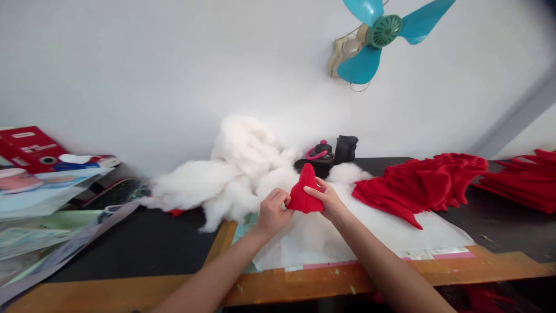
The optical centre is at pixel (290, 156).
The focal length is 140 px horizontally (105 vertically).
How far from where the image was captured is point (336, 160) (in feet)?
2.230

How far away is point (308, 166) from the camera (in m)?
0.351

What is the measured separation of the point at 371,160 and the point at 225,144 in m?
0.741

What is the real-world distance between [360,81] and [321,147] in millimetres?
350

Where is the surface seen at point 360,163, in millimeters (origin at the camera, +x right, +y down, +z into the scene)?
(396, 54, 772)

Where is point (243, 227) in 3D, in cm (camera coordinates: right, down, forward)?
(-12.0, 24.3, 35.6)

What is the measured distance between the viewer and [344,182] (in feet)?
1.642

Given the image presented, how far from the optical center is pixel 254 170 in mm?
441

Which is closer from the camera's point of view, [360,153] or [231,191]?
[231,191]

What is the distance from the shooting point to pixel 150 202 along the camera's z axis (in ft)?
1.321

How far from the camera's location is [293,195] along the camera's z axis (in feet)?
0.988

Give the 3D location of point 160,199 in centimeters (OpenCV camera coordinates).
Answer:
(-36.7, 16.1, 38.8)

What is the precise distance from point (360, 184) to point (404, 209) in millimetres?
136

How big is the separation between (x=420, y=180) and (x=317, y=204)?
1.127 ft

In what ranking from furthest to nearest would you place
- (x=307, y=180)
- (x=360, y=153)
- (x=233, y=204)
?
(x=360, y=153)
(x=233, y=204)
(x=307, y=180)

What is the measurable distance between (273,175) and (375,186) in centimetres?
33.0

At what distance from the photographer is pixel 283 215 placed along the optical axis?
27.6cm

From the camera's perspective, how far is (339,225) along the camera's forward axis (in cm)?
28.7

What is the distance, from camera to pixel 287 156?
628 mm

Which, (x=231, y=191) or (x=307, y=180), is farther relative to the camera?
(x=231, y=191)

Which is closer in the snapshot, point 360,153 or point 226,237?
point 226,237

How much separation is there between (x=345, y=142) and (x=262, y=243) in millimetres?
530

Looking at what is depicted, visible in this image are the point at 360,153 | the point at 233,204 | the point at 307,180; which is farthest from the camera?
the point at 360,153
